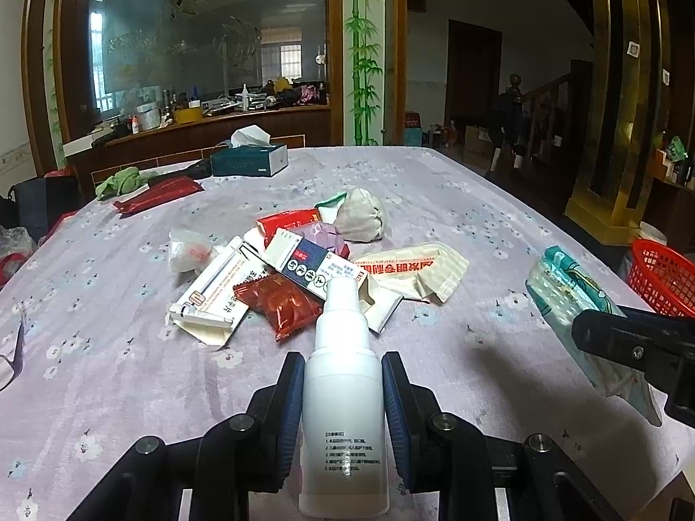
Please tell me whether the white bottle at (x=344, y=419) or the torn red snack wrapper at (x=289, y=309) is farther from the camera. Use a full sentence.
Ranking the white bottle at (x=344, y=419) and the torn red snack wrapper at (x=289, y=309) by depth, the farther comes out as the torn red snack wrapper.
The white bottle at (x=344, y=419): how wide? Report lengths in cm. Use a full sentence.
The width across the white bottle at (x=344, y=419) works out to 2.7 cm.
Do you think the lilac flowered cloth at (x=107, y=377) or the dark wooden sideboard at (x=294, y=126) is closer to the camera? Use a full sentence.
Between the lilac flowered cloth at (x=107, y=377) and the dark wooden sideboard at (x=294, y=126), the one closer to the camera is the lilac flowered cloth.
